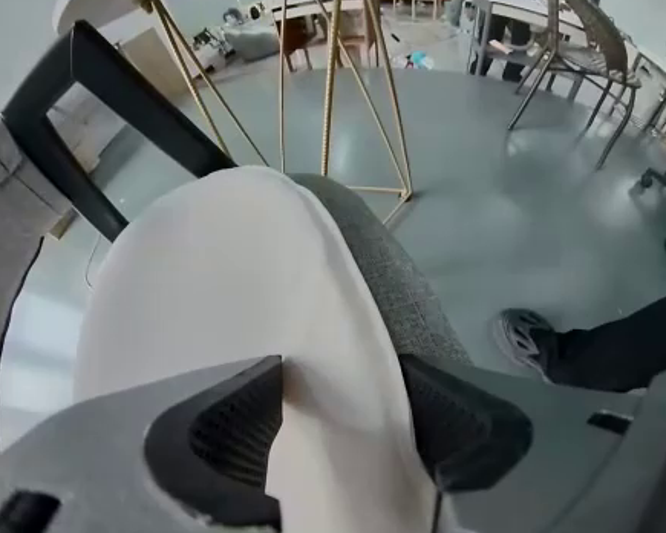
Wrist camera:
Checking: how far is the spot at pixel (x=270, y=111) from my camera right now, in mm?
Approx. 1110 millimeters
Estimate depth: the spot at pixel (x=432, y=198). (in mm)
Approx. 671 millimeters
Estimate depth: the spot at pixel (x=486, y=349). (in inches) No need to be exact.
Approx. 19 inches
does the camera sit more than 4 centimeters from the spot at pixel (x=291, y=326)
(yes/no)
Yes
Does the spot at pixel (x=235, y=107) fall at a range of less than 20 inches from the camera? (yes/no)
No
